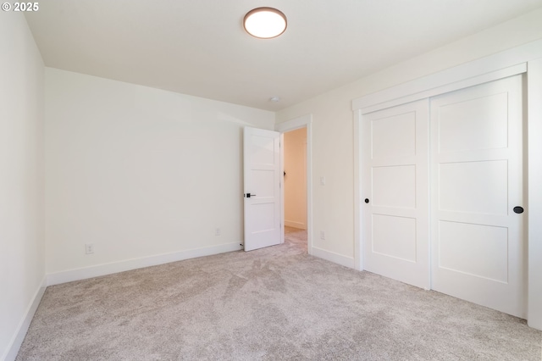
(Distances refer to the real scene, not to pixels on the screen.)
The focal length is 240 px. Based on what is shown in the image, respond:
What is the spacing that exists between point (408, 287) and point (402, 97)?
207cm

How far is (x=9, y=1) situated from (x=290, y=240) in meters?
4.47

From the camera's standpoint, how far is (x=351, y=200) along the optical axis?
10.6 ft

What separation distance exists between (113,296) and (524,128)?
4013mm

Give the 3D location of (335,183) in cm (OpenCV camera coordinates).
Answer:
(92, 4, 342)

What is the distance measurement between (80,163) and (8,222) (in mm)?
1520

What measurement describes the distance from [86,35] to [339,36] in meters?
2.24

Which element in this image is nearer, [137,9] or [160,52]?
[137,9]

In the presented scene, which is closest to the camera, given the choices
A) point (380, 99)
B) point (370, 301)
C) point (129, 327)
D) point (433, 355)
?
point (433, 355)

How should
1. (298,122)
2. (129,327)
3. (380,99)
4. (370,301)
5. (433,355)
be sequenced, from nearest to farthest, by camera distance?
(433,355) → (129,327) → (370,301) → (380,99) → (298,122)

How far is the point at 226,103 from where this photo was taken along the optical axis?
4.00 m

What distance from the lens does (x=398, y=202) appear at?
2.78 metres

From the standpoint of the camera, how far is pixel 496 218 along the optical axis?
212 centimetres

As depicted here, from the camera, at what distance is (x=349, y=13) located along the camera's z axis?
1878 mm

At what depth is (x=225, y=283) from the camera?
271cm

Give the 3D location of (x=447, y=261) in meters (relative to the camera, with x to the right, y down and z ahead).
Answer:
(1.77, 0.81, 2.42)

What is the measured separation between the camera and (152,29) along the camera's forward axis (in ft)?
6.73

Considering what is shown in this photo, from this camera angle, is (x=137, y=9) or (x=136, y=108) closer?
(x=137, y=9)

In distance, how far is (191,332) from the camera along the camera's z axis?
1831 millimetres

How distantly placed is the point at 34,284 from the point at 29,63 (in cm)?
194

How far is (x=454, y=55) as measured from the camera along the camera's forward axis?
2303 millimetres

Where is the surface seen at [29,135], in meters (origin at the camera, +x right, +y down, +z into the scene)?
(-2.09, -0.39, 2.08)

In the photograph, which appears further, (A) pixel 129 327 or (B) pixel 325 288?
(B) pixel 325 288
